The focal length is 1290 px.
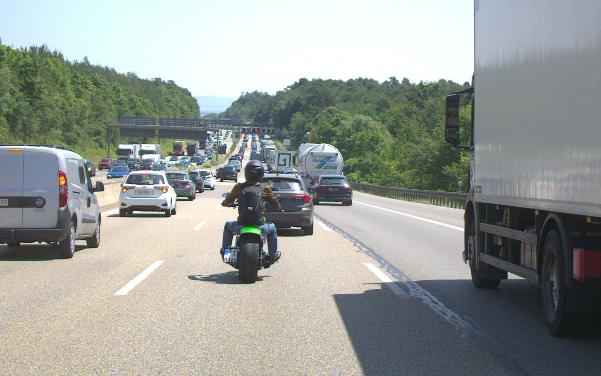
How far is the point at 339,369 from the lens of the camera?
10.1m

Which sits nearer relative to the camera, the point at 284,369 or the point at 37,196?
the point at 284,369

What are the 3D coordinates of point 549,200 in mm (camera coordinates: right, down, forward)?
(2332, 114, 12111)

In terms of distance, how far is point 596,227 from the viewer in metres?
11.0

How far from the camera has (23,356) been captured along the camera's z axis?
10515mm

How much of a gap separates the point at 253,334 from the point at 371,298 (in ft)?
12.8

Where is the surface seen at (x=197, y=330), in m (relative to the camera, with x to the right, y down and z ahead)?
(-0.99, 1.36, 12.43)

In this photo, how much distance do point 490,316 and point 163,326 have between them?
11.9ft

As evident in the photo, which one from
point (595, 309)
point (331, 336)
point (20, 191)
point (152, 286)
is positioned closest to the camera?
point (595, 309)

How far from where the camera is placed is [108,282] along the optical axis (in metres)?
17.5

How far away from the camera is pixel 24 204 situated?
20761mm

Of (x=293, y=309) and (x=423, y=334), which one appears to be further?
(x=293, y=309)

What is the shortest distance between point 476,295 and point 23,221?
7935mm

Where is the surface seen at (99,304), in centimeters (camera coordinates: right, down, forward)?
(-227, 131, 1464)

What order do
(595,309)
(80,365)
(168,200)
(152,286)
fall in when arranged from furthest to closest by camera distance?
(168,200)
(152,286)
(595,309)
(80,365)

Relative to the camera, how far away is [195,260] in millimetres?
21915

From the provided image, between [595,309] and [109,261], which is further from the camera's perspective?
[109,261]

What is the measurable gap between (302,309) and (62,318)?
8.98ft

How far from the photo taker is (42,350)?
10982 mm

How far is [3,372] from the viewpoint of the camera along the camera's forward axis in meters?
9.68

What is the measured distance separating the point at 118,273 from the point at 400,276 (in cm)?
423

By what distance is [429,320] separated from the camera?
13.5 metres

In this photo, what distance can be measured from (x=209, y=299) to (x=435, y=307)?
2648mm
